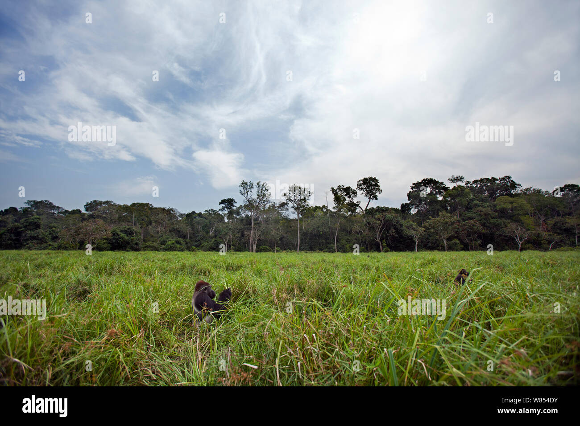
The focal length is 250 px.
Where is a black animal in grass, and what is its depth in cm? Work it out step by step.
Pixel: (208, 302)
Edge pixels: (192, 324), (225, 288)
Apparent size = √((225 − 192)² + (324 − 288)²) = 49 px
Actual size ≈ 90.0 cm
Distance from the camera = focal length × actual size ÷ apparent size = 250 × 90.0 ÷ 49 = 459.2 cm
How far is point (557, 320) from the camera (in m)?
3.709
